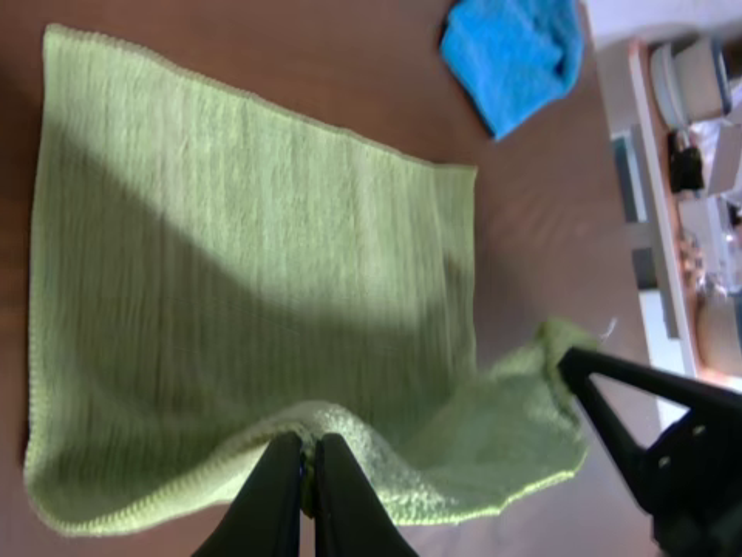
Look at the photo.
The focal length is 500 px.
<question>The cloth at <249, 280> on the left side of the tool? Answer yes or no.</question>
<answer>Yes.</answer>
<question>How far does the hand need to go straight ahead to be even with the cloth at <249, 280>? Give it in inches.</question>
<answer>5.7 in.</answer>
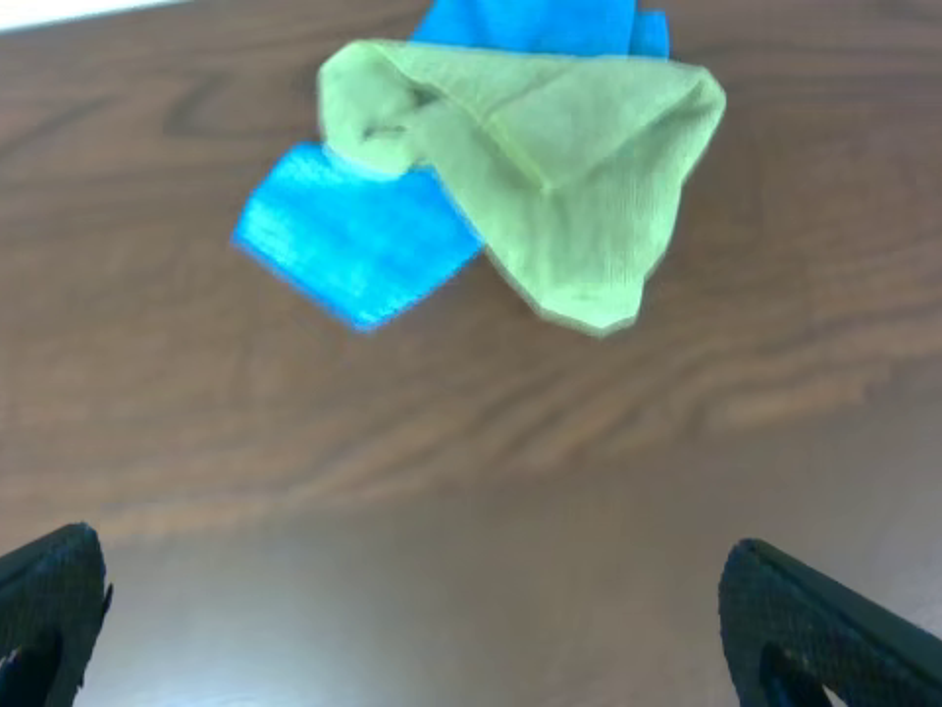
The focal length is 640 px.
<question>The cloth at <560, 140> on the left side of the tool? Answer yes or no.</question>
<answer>No.</answer>
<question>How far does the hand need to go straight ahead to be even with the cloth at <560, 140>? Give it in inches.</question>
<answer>11.4 in.</answer>
